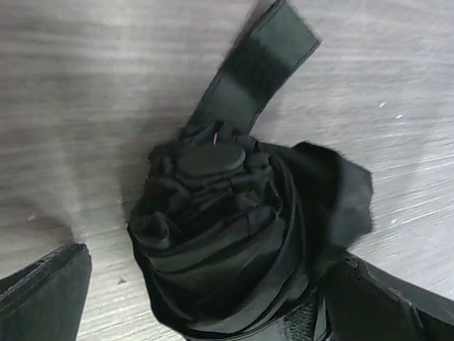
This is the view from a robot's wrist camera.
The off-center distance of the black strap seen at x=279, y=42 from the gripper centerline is 3 cm right.
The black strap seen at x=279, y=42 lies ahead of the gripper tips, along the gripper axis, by 7 cm.
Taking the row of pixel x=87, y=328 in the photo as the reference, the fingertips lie above it.
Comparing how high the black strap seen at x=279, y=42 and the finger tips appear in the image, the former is higher.
